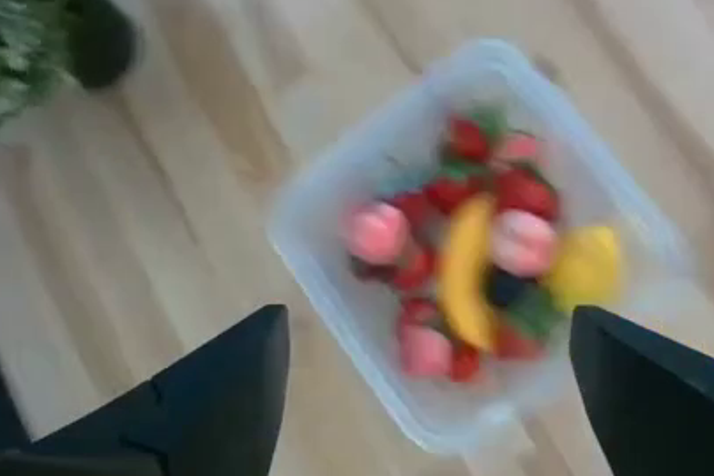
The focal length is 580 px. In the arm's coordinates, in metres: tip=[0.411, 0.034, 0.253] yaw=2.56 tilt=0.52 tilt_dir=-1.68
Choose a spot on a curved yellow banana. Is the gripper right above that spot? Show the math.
Curved yellow banana: pixel (467, 276)
Going straight down, the gripper lands at: (512, 305)
Gap right in the picture ≈ -0.024 m
Gap up in the picture ≈ 0.017 m
Picture right, in the arm's axes = (cos(yaw), sin(yaw)) = (cos(2.56), sin(2.56)) = (-0.836, 0.549)
Picture up, in the arm's axes = (-sin(yaw), cos(yaw)) = (-0.549, -0.836)
Move = gap right × picture right + gap up × picture up = -0.024 × (-0.836, 0.549) + 0.017 × (-0.549, -0.836) = (0.011, -0.027) m
Goal = tip + move = (0.411, 0.034) + (0.011, -0.027) = (0.422, 0.007) m
Length of the move = √(0.011² + (-0.027)²) = 0.029 m
Lined up (within 0.02 m)? 0.029 ≥ 0.02, so no
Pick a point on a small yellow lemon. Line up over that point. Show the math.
Small yellow lemon: pixel (589, 266)
Going straight down, the gripper lands at: (512, 305)
Gap right in the picture ≈ 0.044 m
Gap up in the picture ≈ 0.023 m
Picture right, in the arm's axes = (cos(yaw), sin(yaw)) = (cos(2.56), sin(2.56)) = (-0.836, 0.549)
Picture up, in the arm's axes = (-sin(yaw), cos(yaw)) = (-0.549, -0.836)
Move = gap right × picture right + gap up × picture up = 0.044 × (-0.836, 0.549) + 0.023 × (-0.549, -0.836) = (-0.049, 0.005) m
Goal = tip + move = (0.411, 0.034) + (-0.049, 0.005) = (0.362, 0.039) m
Length of the move = √((-0.049)² + 0.005²) = 0.049 m
Already lined up (within 0.02 m)? 0.049 ≥ 0.02, so no
